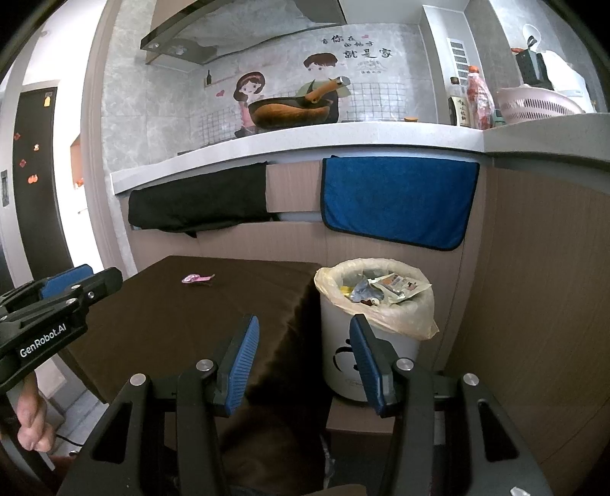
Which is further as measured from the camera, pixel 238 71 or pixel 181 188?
pixel 238 71

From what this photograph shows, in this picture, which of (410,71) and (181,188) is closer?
(181,188)

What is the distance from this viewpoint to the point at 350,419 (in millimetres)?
440

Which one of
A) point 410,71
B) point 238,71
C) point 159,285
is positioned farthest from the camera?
point 238,71

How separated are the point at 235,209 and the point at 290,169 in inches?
7.45

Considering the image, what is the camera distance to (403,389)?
6.4 centimetres

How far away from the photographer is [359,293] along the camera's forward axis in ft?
1.449

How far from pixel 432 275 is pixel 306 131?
18.39 inches

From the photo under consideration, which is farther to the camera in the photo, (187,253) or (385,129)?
(187,253)

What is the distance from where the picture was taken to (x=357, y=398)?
459 millimetres

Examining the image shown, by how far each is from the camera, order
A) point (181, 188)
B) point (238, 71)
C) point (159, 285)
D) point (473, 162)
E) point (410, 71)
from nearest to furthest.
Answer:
point (473, 162) < point (159, 285) < point (181, 188) < point (410, 71) < point (238, 71)

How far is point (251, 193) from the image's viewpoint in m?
0.592

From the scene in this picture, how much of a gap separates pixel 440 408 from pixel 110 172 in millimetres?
1229

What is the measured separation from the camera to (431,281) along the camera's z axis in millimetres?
545

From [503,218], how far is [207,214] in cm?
76.1

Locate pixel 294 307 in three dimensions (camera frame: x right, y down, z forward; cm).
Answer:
(-1.8, 9.3, 44.3)

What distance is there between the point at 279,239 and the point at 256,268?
0.101 meters

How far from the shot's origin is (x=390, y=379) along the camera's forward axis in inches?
2.70

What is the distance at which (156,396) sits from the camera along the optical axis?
0.059 m

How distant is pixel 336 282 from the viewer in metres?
0.495

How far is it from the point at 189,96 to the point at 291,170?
1.173 m

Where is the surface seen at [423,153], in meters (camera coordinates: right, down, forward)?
(0.272, -0.239, 0.444)

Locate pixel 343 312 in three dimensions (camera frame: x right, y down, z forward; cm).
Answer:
(6.7, 9.0, 38.3)
